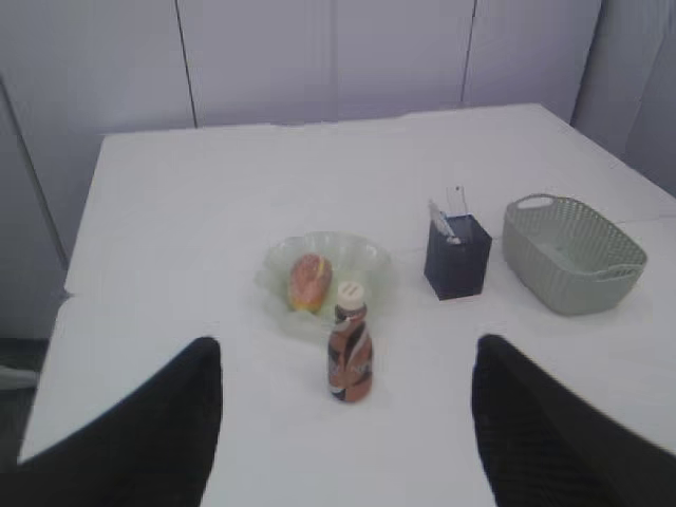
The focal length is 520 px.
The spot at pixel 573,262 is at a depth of 35.7 in.
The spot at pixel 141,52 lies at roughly 49.1 in from the camera.
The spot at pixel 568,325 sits 30.6 in from the camera.
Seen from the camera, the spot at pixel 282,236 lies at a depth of 38.0 in.
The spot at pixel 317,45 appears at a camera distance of 52.9 in.
